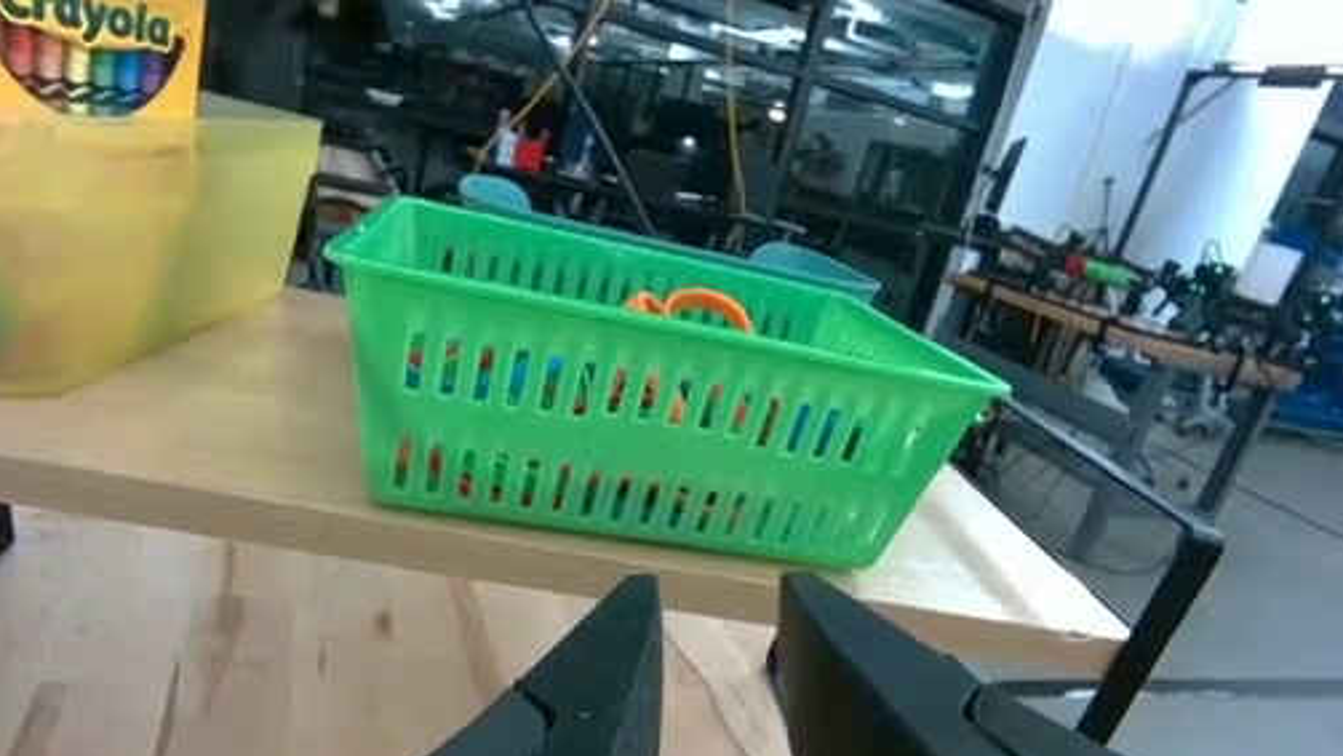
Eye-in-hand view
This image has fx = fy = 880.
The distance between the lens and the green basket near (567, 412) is 19.1 centimetres.
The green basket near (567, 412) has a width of 13.6 centimetres.
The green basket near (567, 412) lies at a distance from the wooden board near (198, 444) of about 9.6 centimetres.
